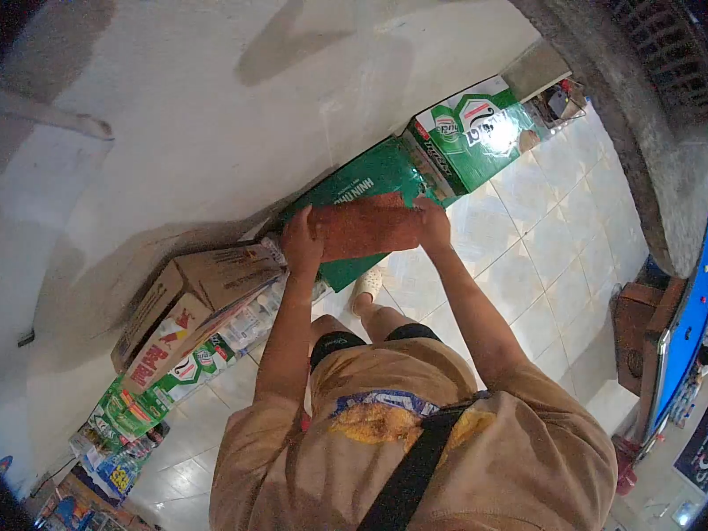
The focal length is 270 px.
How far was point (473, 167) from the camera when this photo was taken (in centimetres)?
61.4

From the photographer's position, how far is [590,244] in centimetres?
132.5

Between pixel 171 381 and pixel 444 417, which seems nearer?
pixel 444 417

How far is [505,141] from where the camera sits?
1.982 feet

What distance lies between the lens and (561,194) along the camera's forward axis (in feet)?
4.267

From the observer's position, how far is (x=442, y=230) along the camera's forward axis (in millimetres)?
516

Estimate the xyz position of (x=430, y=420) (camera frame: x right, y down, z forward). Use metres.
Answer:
(0.088, 0.181, 0.270)

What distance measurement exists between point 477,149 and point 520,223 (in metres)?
0.954

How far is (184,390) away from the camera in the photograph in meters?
0.790

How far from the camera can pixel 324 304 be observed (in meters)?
1.305

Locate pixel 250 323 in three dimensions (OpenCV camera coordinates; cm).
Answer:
(-30.3, 16.9, 73.7)

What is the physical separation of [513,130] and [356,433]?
2.618 feet

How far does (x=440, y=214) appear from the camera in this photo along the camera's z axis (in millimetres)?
521

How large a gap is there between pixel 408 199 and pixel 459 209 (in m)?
0.788

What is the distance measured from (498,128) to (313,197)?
1.764 ft

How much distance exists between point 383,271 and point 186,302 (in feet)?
3.409

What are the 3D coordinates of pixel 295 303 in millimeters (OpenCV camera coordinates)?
(-100, 64, 457)

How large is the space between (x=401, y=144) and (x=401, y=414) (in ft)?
2.173

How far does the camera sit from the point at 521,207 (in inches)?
52.32
